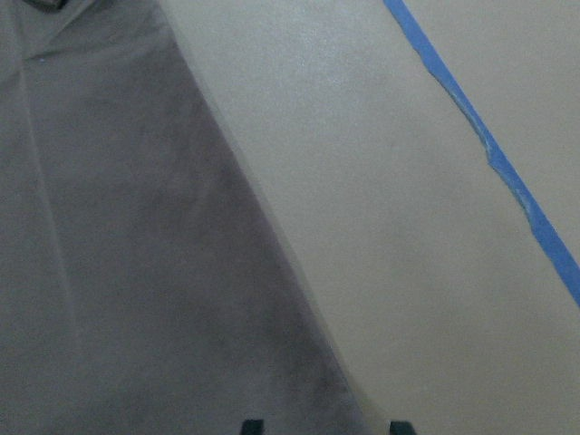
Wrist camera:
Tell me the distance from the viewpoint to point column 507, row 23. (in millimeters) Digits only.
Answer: 237
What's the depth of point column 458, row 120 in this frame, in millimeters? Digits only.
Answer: 229
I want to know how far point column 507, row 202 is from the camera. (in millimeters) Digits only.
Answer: 215
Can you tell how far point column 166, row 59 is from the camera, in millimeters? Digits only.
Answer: 277
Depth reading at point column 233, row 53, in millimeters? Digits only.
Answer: 268
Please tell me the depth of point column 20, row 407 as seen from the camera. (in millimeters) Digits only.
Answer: 239
